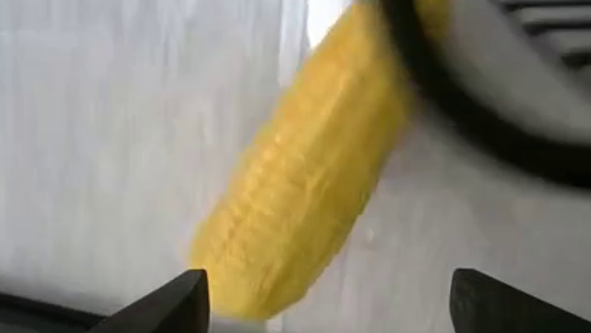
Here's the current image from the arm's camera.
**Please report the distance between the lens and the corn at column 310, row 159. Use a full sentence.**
The camera sees the corn at column 310, row 159 at a depth of 13.4 centimetres.

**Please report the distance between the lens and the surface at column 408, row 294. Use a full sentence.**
The camera sees the surface at column 408, row 294 at a depth of 17.1 centimetres.

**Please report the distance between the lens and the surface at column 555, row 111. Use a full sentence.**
The camera sees the surface at column 555, row 111 at a depth of 15.2 centimetres.

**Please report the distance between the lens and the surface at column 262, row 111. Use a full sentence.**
The camera sees the surface at column 262, row 111 at a depth of 17.1 centimetres.

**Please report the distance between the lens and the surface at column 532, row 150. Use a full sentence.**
The camera sees the surface at column 532, row 150 at a depth of 15.5 centimetres.

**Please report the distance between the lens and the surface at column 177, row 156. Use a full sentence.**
The camera sees the surface at column 177, row 156 at a depth of 18.1 centimetres.

